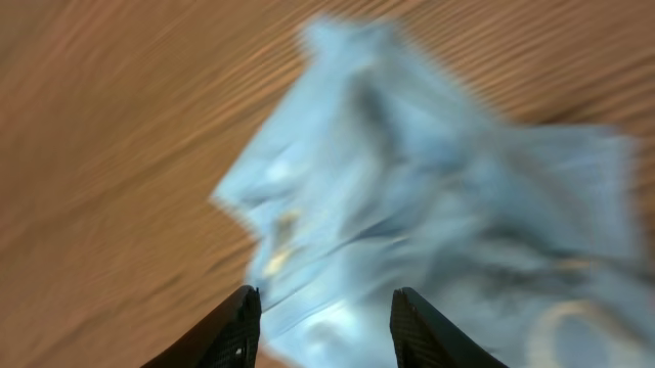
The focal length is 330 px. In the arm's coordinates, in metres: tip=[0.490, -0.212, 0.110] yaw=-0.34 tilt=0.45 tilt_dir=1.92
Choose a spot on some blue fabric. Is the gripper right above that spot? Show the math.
Blue fabric: at (392, 192)
Spot straight below the gripper: (381, 224)
Error right in the picture ≈ 0.007 m
Error up in the picture ≈ 0.020 m
Picture right, in the arm's axes = (cos(yaw), sin(yaw)) = (cos(-0.34), sin(-0.34)) = (0.943, -0.333)
Picture up, in the arm's axes = (-sin(yaw), cos(yaw)) = (0.333, 0.943)
Move = error right × picture right + error up × picture up = 0.007 × (0.943, -0.333) + 0.020 × (0.333, 0.943) = (0.013, 0.017) m
Goal = tip + move = (0.490, -0.212) + (0.013, 0.017) = (0.503, -0.195) m
Length of the move = √(0.013² + 0.017²) = 0.021 m
Lined up (within 0.02 m)? 0.021 ≥ 0.02, so no
